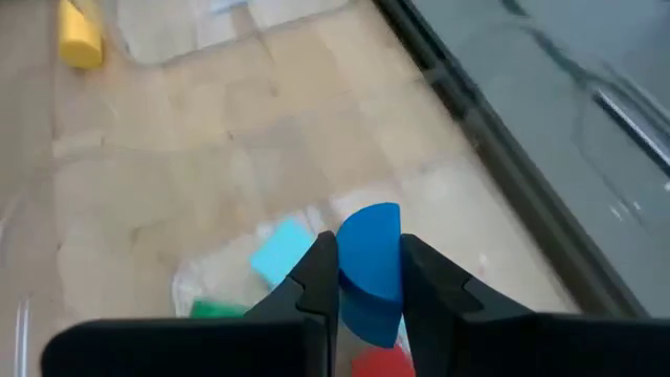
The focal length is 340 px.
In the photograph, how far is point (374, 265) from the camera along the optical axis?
0.092 metres

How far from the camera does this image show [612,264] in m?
0.200

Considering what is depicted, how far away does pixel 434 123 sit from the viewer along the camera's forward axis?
0.867ft

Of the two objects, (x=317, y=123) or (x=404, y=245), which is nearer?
(x=404, y=245)

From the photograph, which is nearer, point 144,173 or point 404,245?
point 404,245

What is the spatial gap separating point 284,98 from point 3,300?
0.230 metres

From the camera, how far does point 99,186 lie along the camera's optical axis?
0.247 metres

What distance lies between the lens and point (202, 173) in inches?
9.84

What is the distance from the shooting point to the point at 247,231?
0.751 ft

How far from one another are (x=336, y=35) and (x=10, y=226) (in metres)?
0.291

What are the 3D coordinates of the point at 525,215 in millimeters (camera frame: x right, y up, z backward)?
(125, -16, -225)

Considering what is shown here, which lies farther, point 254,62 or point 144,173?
point 254,62

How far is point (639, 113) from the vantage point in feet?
0.857

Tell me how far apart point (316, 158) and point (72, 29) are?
0.775 ft

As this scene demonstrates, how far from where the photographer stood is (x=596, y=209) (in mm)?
216

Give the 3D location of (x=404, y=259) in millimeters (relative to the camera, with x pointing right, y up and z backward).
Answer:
(18, -18, -90)

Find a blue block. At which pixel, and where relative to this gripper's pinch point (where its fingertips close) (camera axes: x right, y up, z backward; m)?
(369, 261), offset (-0.002, -0.001, 0.016)

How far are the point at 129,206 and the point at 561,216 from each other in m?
0.289
